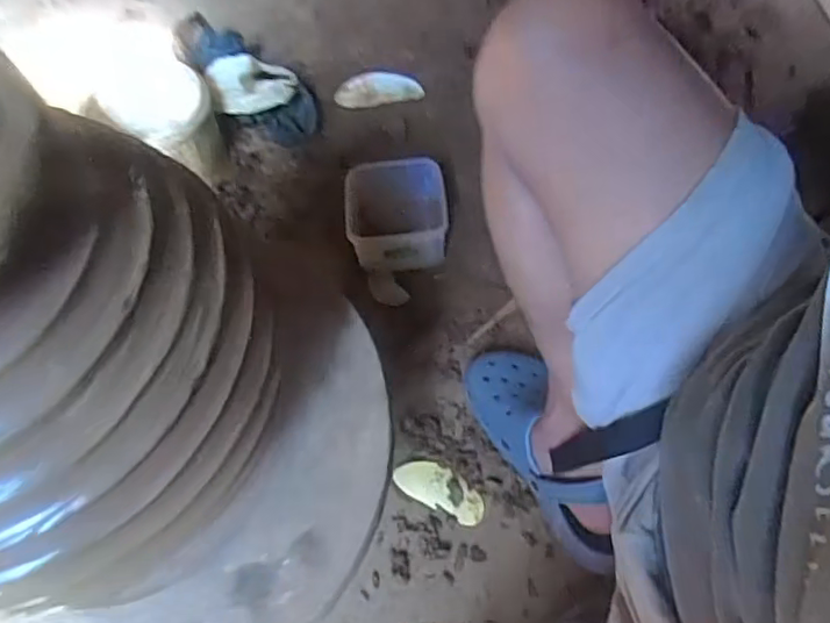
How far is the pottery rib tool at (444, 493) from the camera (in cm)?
77.2
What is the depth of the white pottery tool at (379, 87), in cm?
107.6
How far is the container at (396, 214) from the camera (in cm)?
90.2
